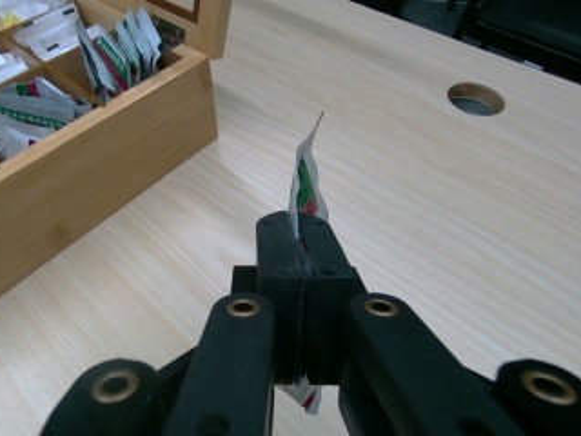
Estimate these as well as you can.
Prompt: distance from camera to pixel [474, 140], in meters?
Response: 0.344 m

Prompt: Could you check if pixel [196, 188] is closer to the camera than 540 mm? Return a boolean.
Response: True

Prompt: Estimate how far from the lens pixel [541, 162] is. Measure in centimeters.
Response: 33.4 cm

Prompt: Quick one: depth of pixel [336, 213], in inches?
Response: 11.4 in

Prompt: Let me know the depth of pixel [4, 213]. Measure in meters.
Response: 0.205 m

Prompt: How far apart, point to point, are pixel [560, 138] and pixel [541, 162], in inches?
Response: 1.5 in

